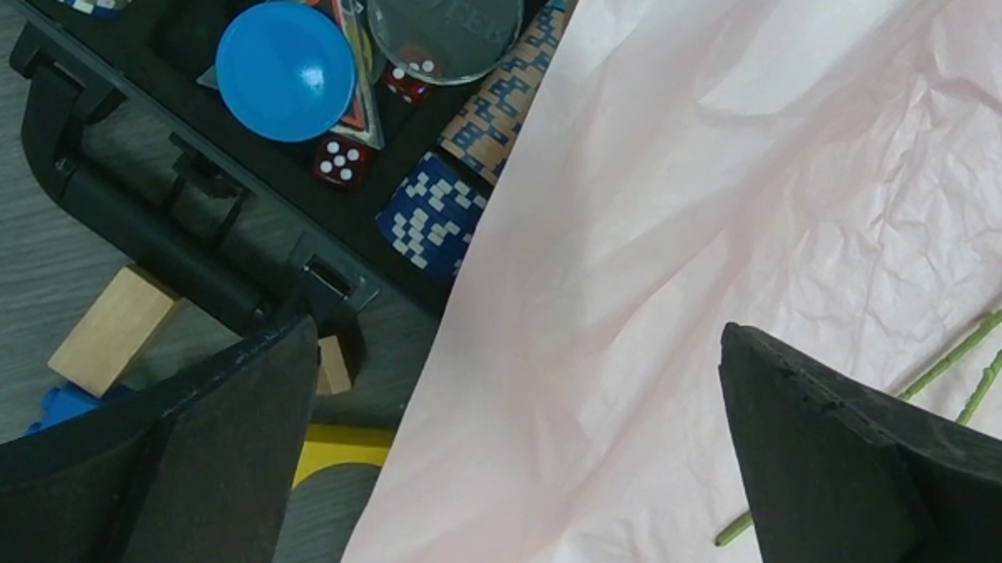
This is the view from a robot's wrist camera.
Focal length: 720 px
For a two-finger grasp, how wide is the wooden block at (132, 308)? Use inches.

approximately 1.0in

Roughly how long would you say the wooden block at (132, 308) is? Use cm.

approximately 5.2cm

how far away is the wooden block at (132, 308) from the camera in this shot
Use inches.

approximately 11.4in

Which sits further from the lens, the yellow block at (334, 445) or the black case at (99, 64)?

the yellow block

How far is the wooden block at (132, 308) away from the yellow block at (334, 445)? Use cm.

approximately 9.9cm

